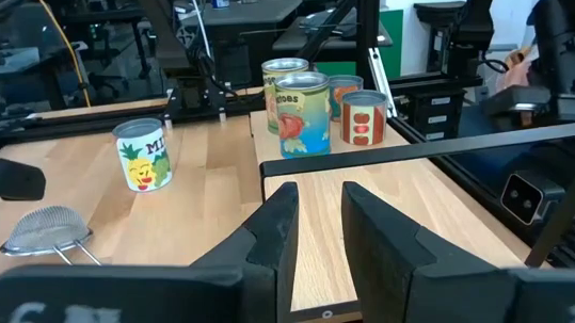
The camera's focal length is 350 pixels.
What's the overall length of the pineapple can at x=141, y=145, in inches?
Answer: Around 4.0 inches, longest side.
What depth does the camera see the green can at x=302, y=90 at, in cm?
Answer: Approximately 40.0 centimeters.
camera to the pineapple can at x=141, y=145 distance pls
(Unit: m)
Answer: Roughly 0.454 meters from the viewpoint.
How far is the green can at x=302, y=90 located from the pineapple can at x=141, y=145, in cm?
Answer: I'd say 22.6 centimeters.
